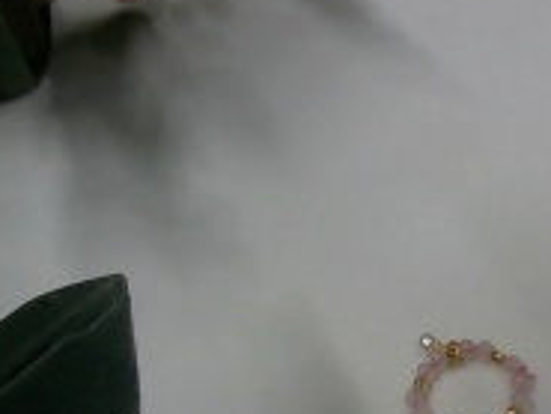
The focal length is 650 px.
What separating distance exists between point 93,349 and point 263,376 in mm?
87

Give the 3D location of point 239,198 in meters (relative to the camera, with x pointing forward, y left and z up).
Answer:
(0.208, 0.010, 0.002)

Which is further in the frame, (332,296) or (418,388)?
(332,296)

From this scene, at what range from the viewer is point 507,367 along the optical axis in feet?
0.462

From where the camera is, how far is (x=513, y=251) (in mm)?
162

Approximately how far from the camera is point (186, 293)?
18.8 cm

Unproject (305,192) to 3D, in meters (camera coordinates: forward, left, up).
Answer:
(0.201, -0.010, 0.004)

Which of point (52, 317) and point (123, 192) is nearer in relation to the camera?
point (52, 317)

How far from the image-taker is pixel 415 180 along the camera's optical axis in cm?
19.0

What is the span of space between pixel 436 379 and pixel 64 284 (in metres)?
0.118

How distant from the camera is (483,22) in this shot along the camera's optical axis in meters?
0.234

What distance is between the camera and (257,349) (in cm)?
16.7

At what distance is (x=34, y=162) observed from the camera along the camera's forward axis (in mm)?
254

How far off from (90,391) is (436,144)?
14.5cm

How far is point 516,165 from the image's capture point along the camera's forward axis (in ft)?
0.596

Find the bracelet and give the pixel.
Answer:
[469, 394]

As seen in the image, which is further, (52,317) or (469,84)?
(469,84)
